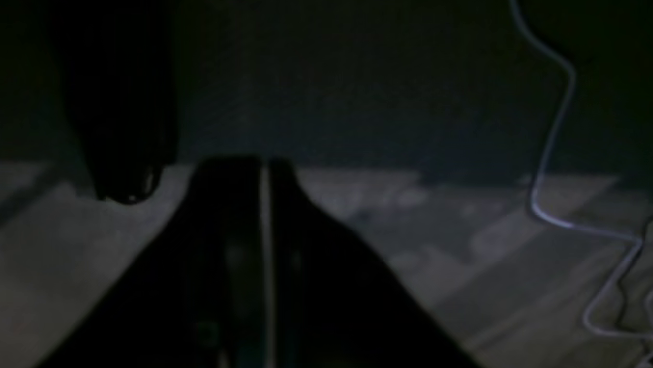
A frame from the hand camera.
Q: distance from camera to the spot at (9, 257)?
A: 14.9 in
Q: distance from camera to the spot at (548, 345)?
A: 20.8 in
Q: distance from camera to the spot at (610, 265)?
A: 18.7 in
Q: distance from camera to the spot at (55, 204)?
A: 14.1 in
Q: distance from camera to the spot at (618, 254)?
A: 18.5 in
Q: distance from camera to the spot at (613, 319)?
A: 20.3 in
